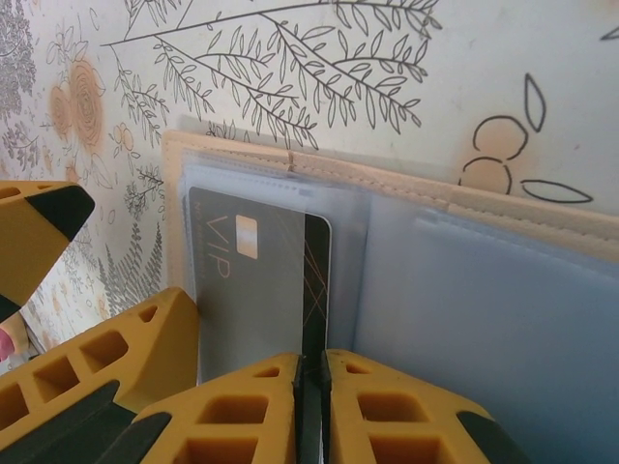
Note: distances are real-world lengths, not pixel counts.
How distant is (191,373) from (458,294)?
0.275ft

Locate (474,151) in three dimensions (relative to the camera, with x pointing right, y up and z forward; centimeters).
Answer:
(3.1, 1.5, 7.1)

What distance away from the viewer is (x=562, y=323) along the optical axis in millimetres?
66

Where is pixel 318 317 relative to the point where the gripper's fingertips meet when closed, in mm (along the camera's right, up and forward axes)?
(2, 12, 4)

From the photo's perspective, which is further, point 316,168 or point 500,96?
point 316,168

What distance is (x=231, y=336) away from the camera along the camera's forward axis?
12.2 cm

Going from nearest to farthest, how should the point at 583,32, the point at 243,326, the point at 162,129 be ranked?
the point at 583,32, the point at 243,326, the point at 162,129

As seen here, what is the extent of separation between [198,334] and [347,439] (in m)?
0.08

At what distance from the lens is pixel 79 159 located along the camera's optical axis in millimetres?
212

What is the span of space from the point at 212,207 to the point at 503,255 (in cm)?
7.8

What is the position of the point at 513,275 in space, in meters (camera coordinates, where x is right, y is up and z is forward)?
(0.038, -0.008, 0.070)

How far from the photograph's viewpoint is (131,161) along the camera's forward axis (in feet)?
0.56

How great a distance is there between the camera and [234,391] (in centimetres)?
7.1

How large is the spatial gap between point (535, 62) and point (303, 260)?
0.06 metres

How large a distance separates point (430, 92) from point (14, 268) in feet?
0.62

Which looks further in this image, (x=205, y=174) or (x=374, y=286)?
(x=205, y=174)

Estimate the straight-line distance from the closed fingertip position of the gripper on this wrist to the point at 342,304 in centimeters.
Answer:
1.8

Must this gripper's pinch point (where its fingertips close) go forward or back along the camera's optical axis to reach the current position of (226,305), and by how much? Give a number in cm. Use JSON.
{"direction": "forward", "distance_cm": 2.5}

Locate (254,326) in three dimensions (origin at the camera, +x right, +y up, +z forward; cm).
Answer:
(-1.6, -2.8, 11.2)

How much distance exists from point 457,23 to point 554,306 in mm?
54

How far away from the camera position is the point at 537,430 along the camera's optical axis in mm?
73

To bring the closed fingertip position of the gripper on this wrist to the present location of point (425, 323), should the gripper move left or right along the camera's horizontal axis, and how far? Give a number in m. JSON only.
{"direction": "right", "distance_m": 0.025}

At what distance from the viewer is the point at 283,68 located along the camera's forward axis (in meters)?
0.10

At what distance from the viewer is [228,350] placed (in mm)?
125

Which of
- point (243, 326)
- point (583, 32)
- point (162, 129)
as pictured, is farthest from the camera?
point (162, 129)

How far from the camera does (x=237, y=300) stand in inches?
4.51
